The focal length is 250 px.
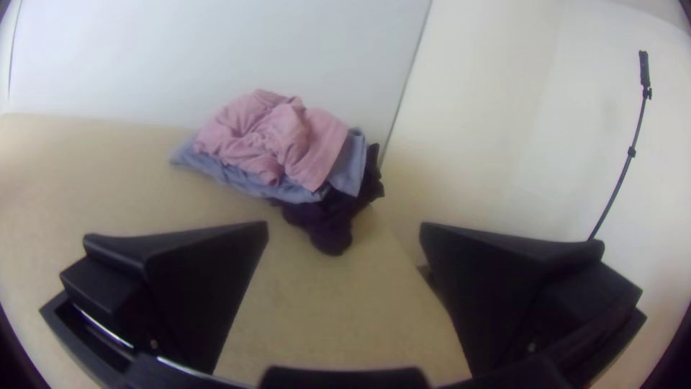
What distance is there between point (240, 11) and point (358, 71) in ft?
1.332

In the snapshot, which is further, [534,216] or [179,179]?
[534,216]

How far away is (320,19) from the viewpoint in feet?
2.050

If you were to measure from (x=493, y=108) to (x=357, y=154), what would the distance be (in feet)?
3.040

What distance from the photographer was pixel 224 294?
0.067 metres

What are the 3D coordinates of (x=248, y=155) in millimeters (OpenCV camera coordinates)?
(-122, -12, 293)

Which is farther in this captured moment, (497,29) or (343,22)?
(497,29)

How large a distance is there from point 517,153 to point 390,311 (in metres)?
1.330

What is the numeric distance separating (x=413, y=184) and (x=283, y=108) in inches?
31.15

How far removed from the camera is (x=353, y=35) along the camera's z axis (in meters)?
0.677

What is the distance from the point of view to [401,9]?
0.677 metres

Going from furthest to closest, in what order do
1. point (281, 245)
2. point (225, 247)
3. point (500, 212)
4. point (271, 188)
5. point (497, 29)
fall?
point (500, 212) > point (497, 29) > point (271, 188) > point (281, 245) > point (225, 247)

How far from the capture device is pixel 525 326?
0.132ft

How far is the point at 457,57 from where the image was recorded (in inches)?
31.09

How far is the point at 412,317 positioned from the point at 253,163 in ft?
0.832

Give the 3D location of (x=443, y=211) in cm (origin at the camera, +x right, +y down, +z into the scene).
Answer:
(48.7, 23.3, 116.8)

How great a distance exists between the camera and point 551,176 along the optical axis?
3.155 feet

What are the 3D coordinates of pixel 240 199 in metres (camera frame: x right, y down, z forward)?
(-0.145, 0.047, 0.313)

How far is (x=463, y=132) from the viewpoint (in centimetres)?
95.8

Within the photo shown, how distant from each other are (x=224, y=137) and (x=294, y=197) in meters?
0.130

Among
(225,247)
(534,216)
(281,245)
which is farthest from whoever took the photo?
(534,216)

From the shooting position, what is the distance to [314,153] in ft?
0.954

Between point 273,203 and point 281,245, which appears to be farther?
point 273,203
